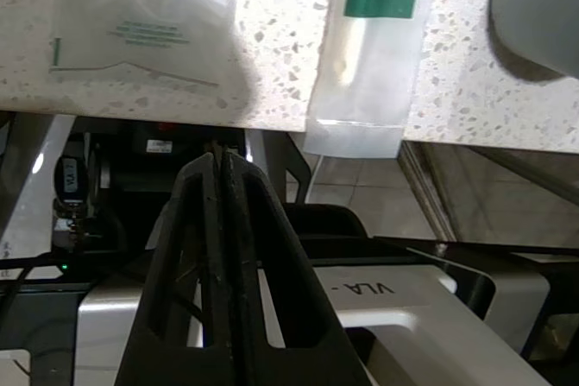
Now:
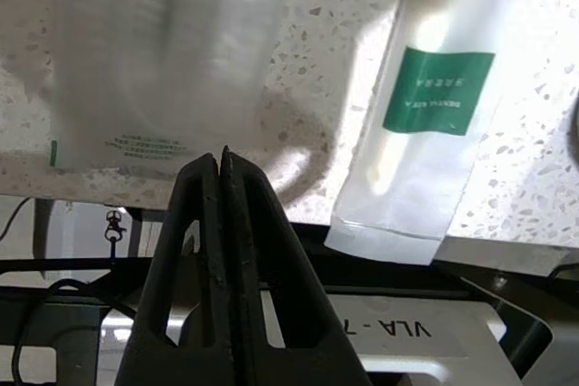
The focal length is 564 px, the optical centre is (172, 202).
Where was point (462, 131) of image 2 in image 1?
[409, 15]
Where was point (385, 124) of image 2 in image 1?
[346, 12]
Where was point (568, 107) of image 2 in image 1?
[483, 4]
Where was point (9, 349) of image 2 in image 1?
out of view
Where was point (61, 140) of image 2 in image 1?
[65, 37]
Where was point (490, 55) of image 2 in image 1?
out of view
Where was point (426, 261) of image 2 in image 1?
[392, 153]
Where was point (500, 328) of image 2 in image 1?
[452, 283]
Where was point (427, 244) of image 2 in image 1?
[392, 136]
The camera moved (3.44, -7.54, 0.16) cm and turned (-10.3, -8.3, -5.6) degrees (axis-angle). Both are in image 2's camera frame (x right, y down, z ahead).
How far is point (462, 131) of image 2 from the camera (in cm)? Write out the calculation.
Same point in image 1: (409, 15)
Lens distortion: small
Without the rotation = (409, 15) rotated by (10.3, 8.3, 5.6) degrees = (563, -94)
Disparity in y = -94 - 131 = -225 px
Pixels from centre = -94 - 202 = -296 px
Depth = (focal length · move down - pixels from centre · move ahead) / disparity = (564 · (-7.54) - (-296) · 0.16) / (-225) = (-4252.56 - (-47.36)) / (-225) = -4205.2 / (-225) = 18.7 cm
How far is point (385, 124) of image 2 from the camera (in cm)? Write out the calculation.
Same point in image 1: (346, 12)
Lens distortion: small
Without the rotation = (346, 12) rotated by (10.3, 8.3, 5.6) degrees = (486, -101)
Disparity in y = -101 - 124 = -225 px
Pixels from centre = -101 - 202 = -303 px
Depth = (focal length · move down - pixels from centre · move ahead) / disparity = (564 · (-7.54) - (-303) · 0.16) / (-225) = (-4252.56 - (-48.48)) / (-225) = -4204.08 / (-225) = 18.7 cm
